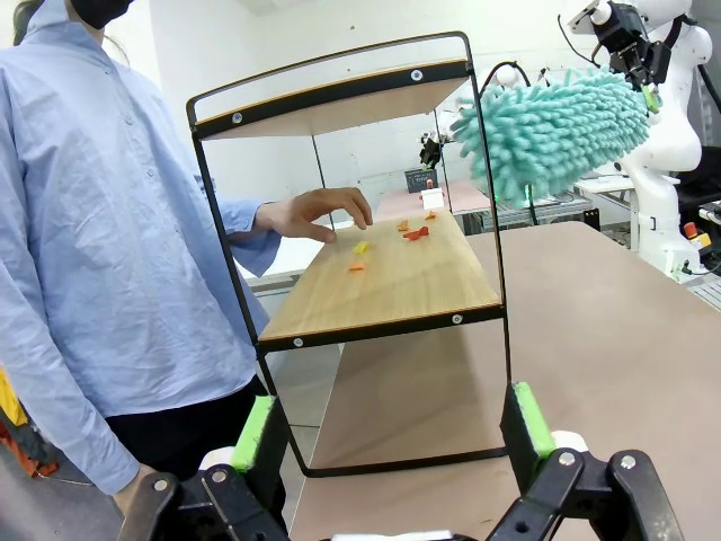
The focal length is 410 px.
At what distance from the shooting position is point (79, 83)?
1.148 ft

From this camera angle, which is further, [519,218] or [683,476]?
[519,218]

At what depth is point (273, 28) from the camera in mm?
2971

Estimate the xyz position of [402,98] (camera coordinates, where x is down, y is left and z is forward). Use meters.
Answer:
(-0.151, -0.027, 0.295)

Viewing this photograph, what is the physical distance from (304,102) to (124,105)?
1.134 ft

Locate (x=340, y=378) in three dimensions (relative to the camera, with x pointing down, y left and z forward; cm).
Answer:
(11.9, 3.8, 54.5)

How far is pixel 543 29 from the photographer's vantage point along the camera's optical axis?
2796 mm

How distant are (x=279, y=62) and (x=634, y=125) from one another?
11.378 ft

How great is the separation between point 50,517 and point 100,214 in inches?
71.34

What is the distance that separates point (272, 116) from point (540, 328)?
1.522ft

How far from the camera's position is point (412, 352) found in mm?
579

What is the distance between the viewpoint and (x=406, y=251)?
0.470 m

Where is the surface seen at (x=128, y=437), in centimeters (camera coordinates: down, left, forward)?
(18.1, 29.6, 42.0)

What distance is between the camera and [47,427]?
29.9 centimetres

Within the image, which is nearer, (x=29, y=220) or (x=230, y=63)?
(x=29, y=220)

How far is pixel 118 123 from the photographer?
411 millimetres

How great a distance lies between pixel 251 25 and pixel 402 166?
1.806 m

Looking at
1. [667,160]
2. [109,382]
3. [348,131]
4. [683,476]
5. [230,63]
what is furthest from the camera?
[348,131]

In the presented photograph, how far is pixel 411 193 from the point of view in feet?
7.564

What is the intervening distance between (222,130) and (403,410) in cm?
35.0

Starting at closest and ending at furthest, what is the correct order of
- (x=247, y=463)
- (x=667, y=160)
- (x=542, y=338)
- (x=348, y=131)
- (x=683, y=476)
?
(x=247, y=463) < (x=683, y=476) < (x=542, y=338) < (x=667, y=160) < (x=348, y=131)

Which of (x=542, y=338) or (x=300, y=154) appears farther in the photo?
(x=300, y=154)

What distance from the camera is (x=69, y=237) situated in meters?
0.347
